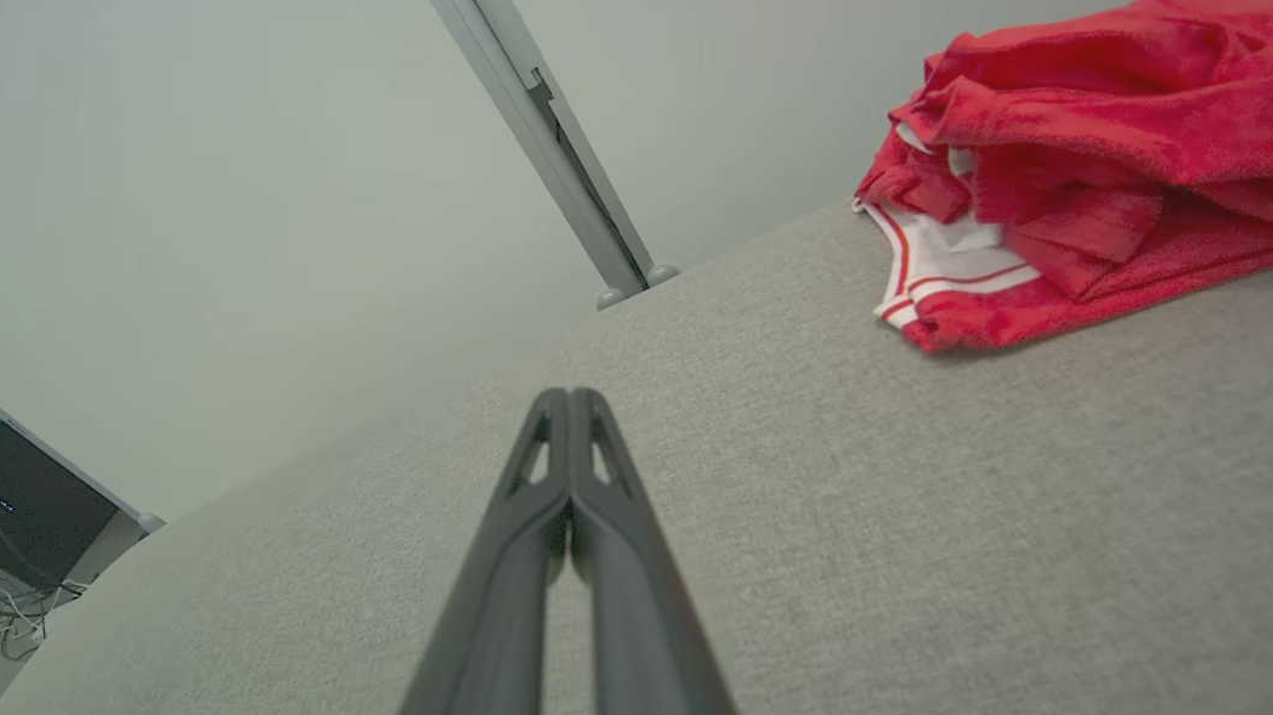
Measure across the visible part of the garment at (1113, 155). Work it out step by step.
Actual size: about 10.3 cm
Edge pixels: (1081, 18), (1149, 305)
Apparent size = sqrt((1149 - 1081)^2 + (305 - 18)^2) = 295 px
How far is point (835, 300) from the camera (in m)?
0.306
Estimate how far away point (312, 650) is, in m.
0.301
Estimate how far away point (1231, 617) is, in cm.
13.7
